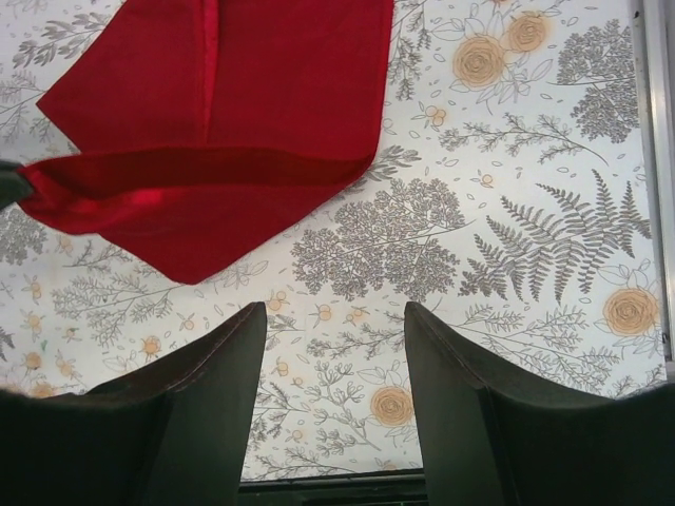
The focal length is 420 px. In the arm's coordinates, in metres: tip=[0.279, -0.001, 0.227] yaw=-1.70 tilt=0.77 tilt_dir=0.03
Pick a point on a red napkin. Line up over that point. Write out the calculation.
Red napkin: pixel (218, 116)
Going straight down, the gripper lands at: (375, 251)
Error right in the picture ≈ -0.138 m
Error up in the picture ≈ 0.117 m
Picture right, in the arm's axes = (cos(yaw), sin(yaw)) = (cos(-1.70), sin(-1.70)) = (-0.129, -0.992)
Picture up, in the arm's axes = (-sin(yaw), cos(yaw)) = (0.992, -0.129)
Move = error right × picture right + error up × picture up = -0.138 × (-0.129, -0.992) + 0.117 × (0.992, -0.129) = (0.134, 0.122) m
New position = tip + move = (0.279, -0.001) + (0.134, 0.122) = (0.413, 0.121) m
Distance to move = √(0.134² + 0.122²) = 0.181 m
Lined up before the move (within 0.02 m)? 0.181 ≥ 0.02, so no
